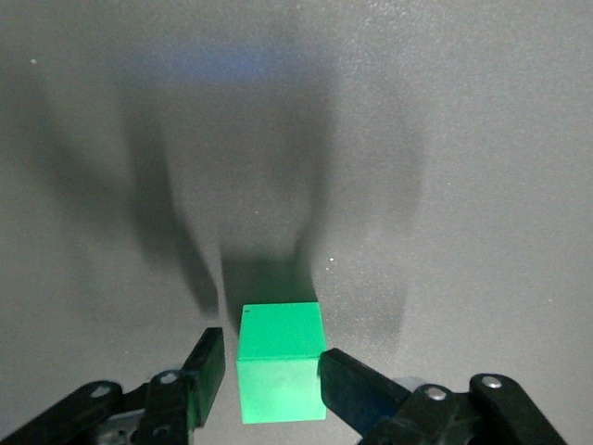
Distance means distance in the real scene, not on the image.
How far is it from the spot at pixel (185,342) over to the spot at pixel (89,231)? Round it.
approx. 7 cm
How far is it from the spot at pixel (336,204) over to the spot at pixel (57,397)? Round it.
approx. 17 cm
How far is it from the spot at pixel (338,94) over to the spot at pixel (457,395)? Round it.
approx. 10 cm
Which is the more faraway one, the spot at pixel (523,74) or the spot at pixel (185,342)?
the spot at pixel (185,342)
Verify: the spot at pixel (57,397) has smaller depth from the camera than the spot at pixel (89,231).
no
